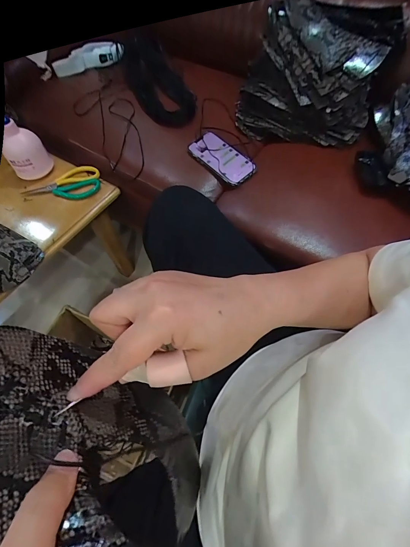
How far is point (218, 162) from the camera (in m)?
0.634
